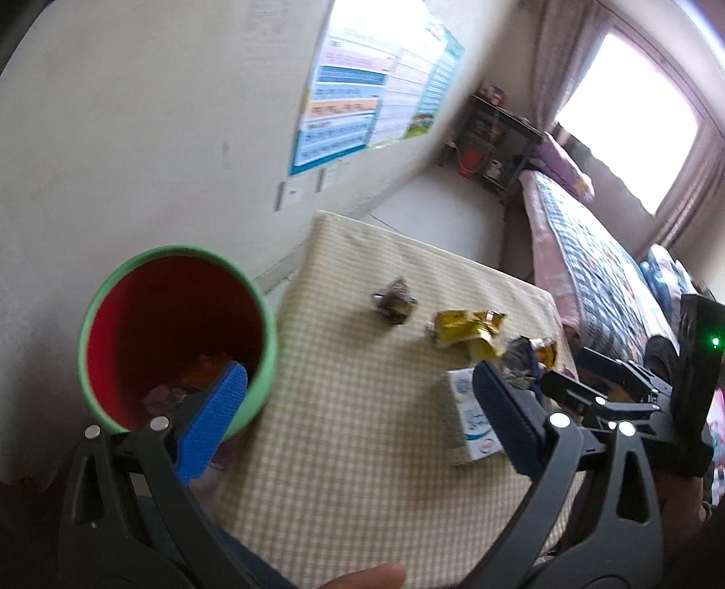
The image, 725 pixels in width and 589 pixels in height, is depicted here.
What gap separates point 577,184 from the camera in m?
1.587

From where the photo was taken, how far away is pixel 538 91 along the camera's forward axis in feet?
5.302

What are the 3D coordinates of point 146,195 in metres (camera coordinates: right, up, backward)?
(-0.325, 0.135, -0.314)

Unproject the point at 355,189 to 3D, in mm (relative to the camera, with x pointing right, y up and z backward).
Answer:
(-21, 377, -1059)

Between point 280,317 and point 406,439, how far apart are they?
0.207m

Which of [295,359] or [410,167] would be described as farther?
[410,167]

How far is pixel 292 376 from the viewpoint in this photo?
0.907 ft

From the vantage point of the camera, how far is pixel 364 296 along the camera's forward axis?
0.382 meters

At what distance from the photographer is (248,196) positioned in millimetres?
548

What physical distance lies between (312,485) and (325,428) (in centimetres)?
6.2

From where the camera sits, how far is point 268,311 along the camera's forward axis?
290mm

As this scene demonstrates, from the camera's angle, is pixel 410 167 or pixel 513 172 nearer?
pixel 410 167

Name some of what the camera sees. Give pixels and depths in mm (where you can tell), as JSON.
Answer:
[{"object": "dark shelf", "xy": [494, 136], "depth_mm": 1988}, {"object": "checked tablecloth", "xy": [354, 408], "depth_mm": 275}, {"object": "patterned quilt", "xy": [603, 258]}, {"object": "yellow wrapper", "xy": [467, 329], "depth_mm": 348}, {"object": "brown wrapper", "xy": [394, 301], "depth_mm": 345}]

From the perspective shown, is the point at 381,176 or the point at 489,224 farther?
the point at 489,224

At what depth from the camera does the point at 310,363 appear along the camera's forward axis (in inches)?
11.56

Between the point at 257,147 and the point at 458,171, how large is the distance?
2.159 meters

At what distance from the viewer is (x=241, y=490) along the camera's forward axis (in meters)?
0.185

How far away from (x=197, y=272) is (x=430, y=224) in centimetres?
133.4
